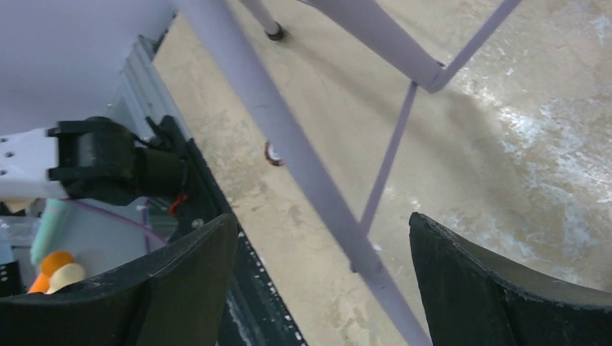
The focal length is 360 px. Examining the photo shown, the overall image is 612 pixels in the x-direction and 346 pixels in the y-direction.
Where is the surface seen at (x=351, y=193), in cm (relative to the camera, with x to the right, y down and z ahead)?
(4.2, 1.9, 32.7)

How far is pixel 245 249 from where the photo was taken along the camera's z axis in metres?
0.405

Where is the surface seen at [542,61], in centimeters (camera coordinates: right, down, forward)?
(16.5, -7.8, 23.8)

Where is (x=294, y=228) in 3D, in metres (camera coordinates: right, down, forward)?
(-0.012, 0.057, 0.367)

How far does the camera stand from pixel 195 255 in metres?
0.102

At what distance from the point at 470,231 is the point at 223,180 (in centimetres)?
29.7

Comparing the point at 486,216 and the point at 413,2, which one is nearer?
the point at 486,216

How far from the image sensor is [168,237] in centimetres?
50.2

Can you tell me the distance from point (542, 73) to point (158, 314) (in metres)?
0.272

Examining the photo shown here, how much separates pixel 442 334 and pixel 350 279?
8.61 inches

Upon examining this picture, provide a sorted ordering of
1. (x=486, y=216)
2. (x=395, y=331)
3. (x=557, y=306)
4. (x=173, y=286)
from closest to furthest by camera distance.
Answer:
(x=557, y=306) → (x=173, y=286) → (x=486, y=216) → (x=395, y=331)

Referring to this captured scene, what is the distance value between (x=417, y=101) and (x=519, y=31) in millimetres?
87

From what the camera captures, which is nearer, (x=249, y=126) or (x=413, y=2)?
(x=413, y=2)

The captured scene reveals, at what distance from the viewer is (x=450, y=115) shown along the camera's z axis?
10.86 inches

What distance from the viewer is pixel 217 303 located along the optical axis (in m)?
0.121

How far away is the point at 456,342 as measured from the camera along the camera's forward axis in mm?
93

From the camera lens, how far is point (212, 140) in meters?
0.472

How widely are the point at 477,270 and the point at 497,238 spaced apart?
0.620ft

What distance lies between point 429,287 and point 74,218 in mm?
782

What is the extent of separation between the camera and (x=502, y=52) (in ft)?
0.839

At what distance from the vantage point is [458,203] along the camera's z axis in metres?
0.265

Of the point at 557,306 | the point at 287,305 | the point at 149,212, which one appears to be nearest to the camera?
the point at 557,306
